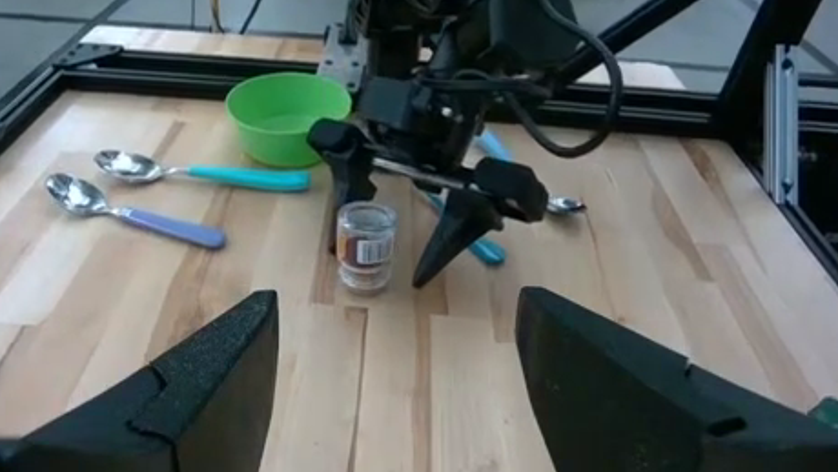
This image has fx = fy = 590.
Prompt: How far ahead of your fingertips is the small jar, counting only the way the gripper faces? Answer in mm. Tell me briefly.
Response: Something like 284 millimetres.

